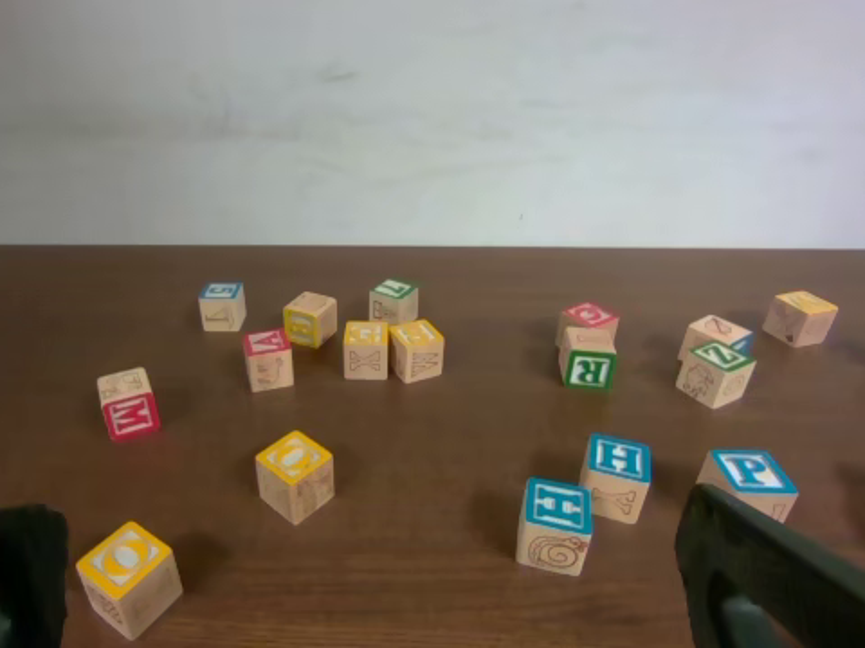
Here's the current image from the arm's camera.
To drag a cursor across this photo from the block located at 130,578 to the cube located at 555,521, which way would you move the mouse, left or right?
right
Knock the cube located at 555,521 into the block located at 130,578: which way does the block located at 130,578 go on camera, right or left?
left
